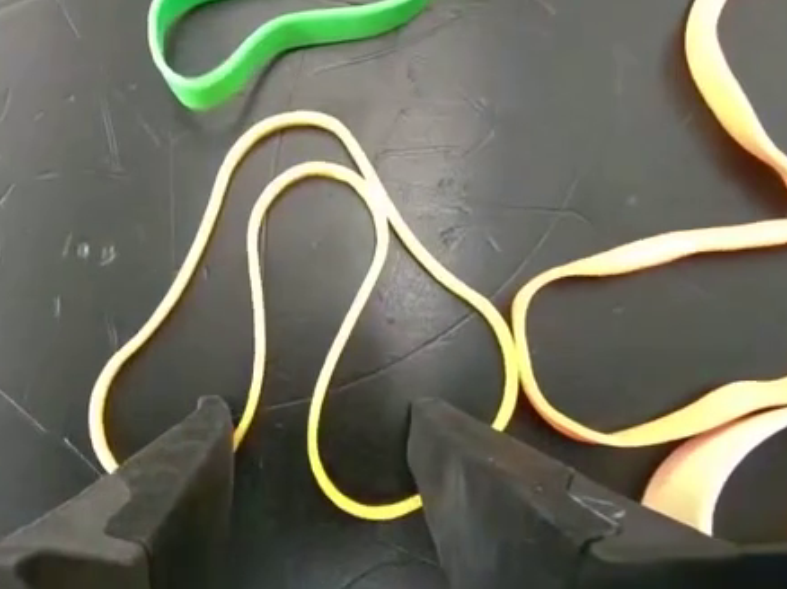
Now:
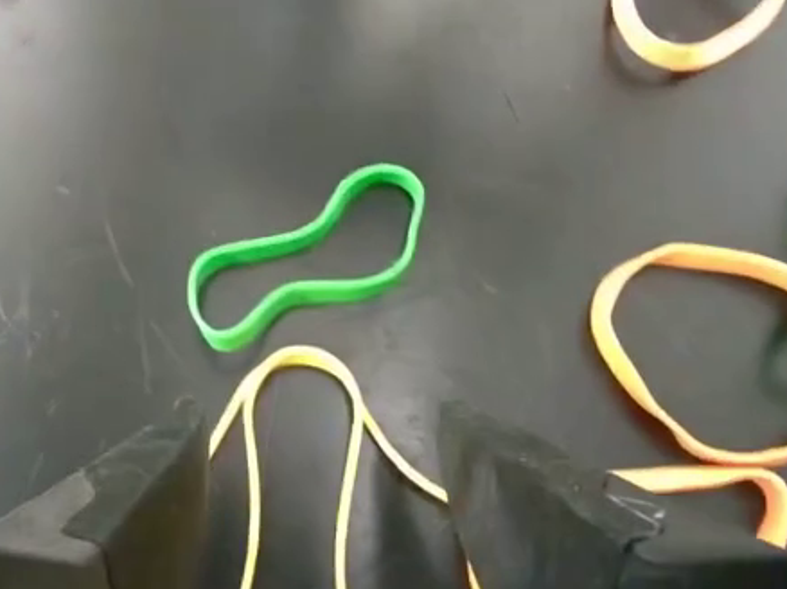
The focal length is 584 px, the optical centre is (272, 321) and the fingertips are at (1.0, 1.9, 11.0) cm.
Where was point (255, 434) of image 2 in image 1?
[253, 219]
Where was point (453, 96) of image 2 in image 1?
out of view
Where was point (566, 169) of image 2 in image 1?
out of view
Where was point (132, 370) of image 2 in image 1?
[95, 149]
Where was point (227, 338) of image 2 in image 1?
[203, 91]
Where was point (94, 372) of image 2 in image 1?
[46, 155]
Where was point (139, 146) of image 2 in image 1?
out of view
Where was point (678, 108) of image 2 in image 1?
out of view
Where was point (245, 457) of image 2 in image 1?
[239, 247]
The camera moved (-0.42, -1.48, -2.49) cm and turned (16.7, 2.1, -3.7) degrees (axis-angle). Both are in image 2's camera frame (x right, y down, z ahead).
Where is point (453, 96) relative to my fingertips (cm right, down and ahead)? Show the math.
Match in image 1: out of view, so can't triangulate
Depth ≈ 17.3 cm
Right of the camera = (x - centre x) * depth / focal length = (453 - 272) * 17.3 / 584 = 5.4 cm
Down from the camera = (y - centre y) * depth / focal length = (96 - 321) * 17.3 / 584 = -6.7 cm
From the fingertips = (right, down, depth) - fingertips = (5.4, -6.7, 17.3) - (1.0, 1.9, 11.0) = (4.4, -8.6, 6.3) cm
Between the fingers? no
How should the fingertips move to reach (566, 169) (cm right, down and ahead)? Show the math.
Match in image 1: out of view, so can't triangulate
Depth ≈ 16.4 cm
Right of the camera = (x - centre x) * depth / focal length = (566 - 272) * 16.4 / 584 = 8.3 cm
Down from the camera = (y - centre y) * depth / focal length = (169 - 321) * 16.4 / 584 = -4.3 cm
From the fingertips = (right, down, depth) - fingertips = (8.3, -4.3, 16.4) - (1.0, 1.9, 11.0) = (7.3, -6.2, 5.4) cm
Between the fingers? no
